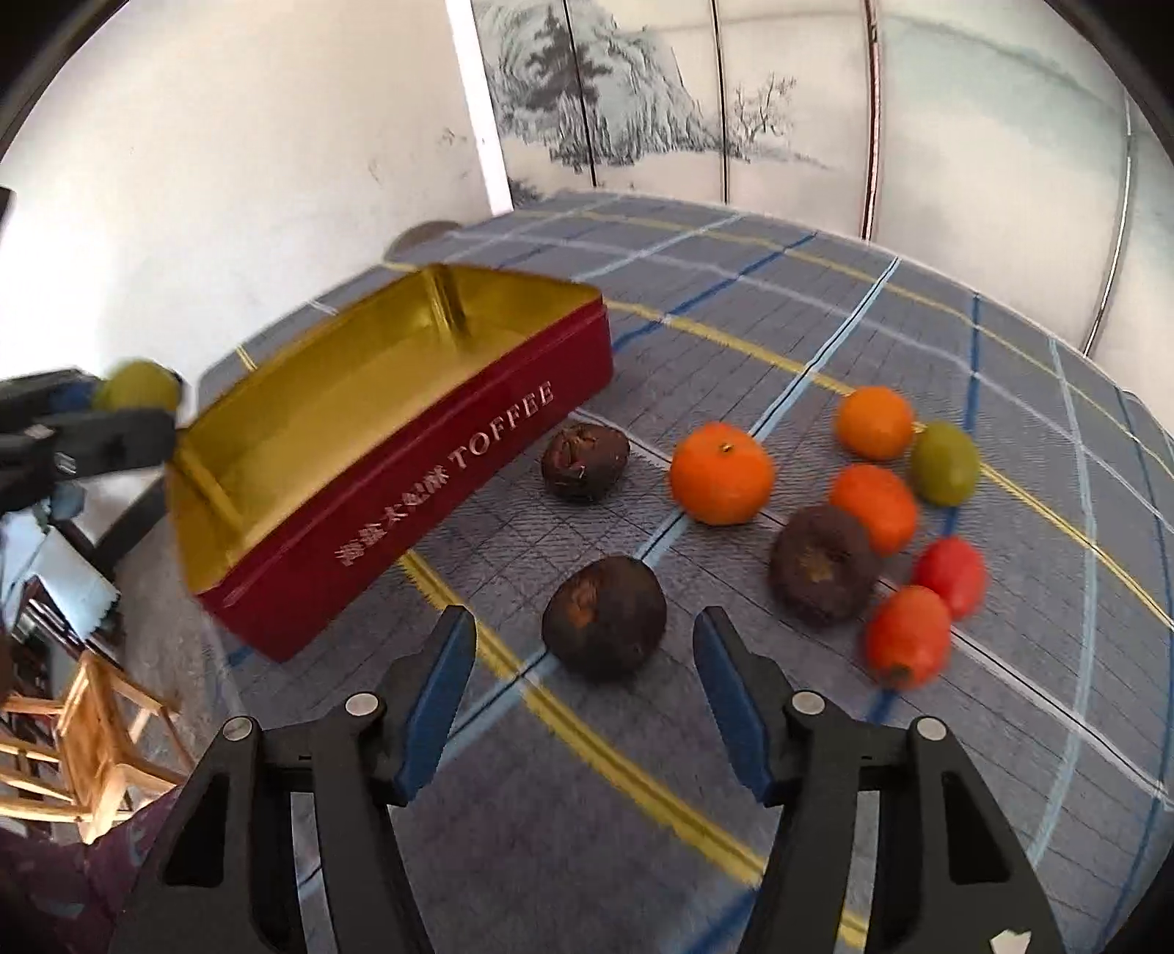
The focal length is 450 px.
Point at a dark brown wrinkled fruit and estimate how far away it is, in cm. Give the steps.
Position in the image: (605, 621)
Edges: (563, 663), (653, 572)
Size in pixels = sqrt((653 - 563)^2 + (663 - 572)^2) = 128 px
Actual size ≈ 3.7 cm
Depth = focal length * actual size / size in pixels = 450 * 3.7 / 128 = 13.0 cm
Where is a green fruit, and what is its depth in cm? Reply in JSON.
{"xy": [943, 461], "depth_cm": 14.9}
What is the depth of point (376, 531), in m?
0.16
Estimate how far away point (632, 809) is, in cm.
10.6
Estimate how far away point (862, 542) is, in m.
0.13
